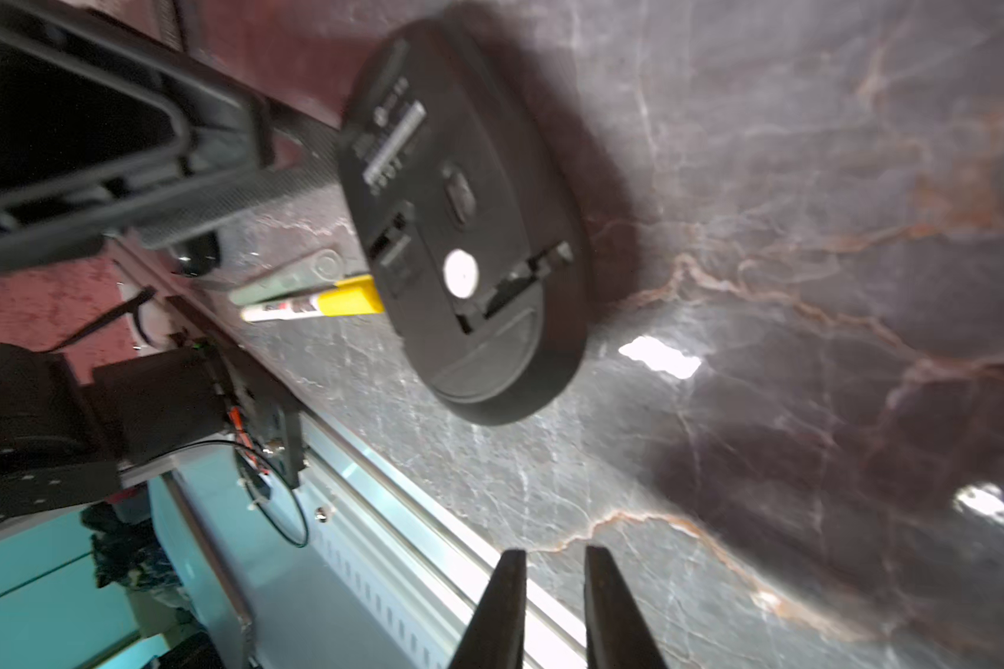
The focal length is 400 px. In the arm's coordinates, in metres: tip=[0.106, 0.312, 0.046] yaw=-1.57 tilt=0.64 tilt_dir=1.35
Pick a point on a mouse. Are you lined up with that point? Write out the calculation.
Mouse: at (461, 201)
Where the gripper would land if lowered straight down: (620, 489)
Offset right in the picture ≈ -0.029 m
Offset up in the picture ≈ 0.078 m
Picture right, in the arm's axes = (cos(yaw), sin(yaw)) = (cos(-1.57), sin(-1.57)) = (0.001, -1.000)
Picture up, in the arm's axes = (-sin(yaw), cos(yaw)) = (1.000, 0.001)
Move = offset right * picture right + offset up * picture up = -0.029 * (0.001, -1.000) + 0.078 * (1.000, 0.001) = (0.078, 0.029) m
New position = tip + move = (0.106, 0.312) + (0.078, 0.029) = (0.184, 0.341) m
Length of the move = sqrt(0.078^2 + 0.029^2) = 0.083 m
Lined up (within 0.02 m)? 0.083 >= 0.02, so no
